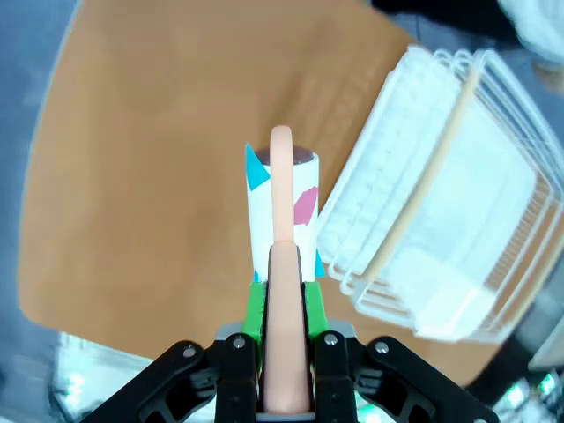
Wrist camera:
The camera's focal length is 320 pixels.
Distance of the spot at pixel (257,224) from the lens (cm)? Return JSON. Answer: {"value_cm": 18.2}
What distance is the spot at pixel (201,315) from the camera at (cm)? Return JSON. Answer: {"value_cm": 43.1}
Ranking the spot at pixel (270,201) and the spot at pixel (148,100) by distance from the camera, which comes out farther? Return JSON. Answer: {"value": "spot at pixel (148,100)"}
Between the spot at pixel (138,283) and the spot at pixel (391,248), how far is it (cm)? Return JSON. Answer: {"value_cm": 31.5}
